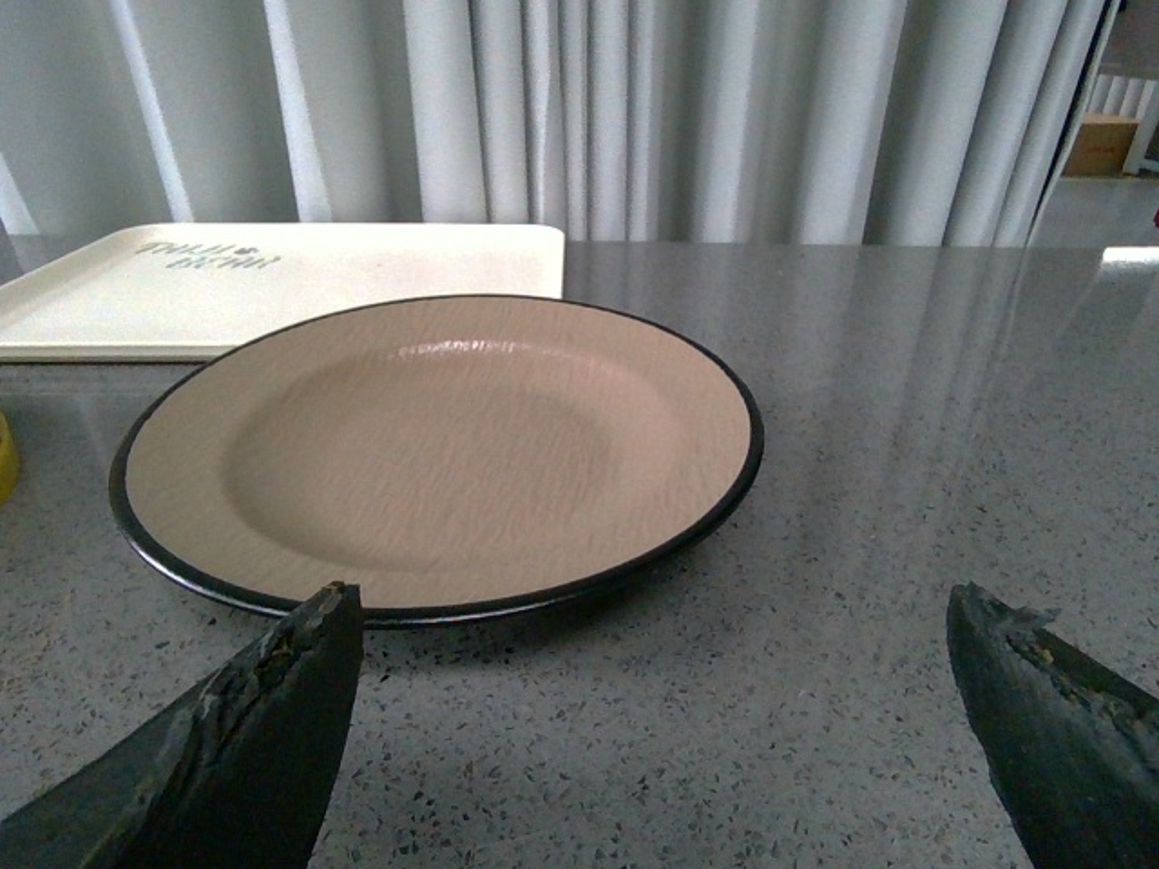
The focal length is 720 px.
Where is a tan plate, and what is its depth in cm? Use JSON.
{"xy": [468, 457], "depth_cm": 29.5}
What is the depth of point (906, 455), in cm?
33.7
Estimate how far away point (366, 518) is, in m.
0.26
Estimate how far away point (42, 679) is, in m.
0.22
